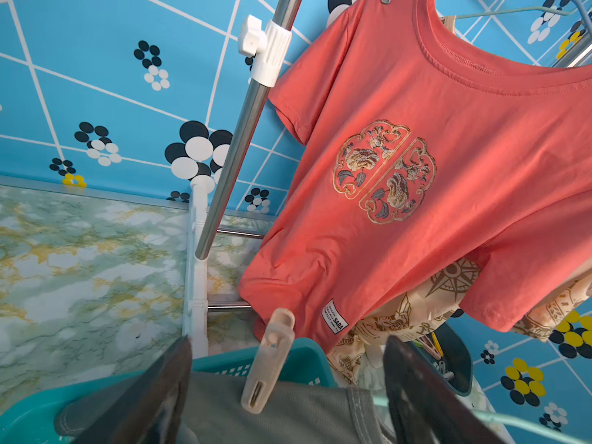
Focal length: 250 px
The lateral offset of the teal basket at column 25, row 424 from the gripper fingertips is 9 in left.
From the hand camera's perspective, the teal basket at column 25, row 424 is offset from the gripper centerline by 7 in down.
Only counting the approach direction, the teal basket at column 25, row 424 is forward of the fingertip plane by 2 in.
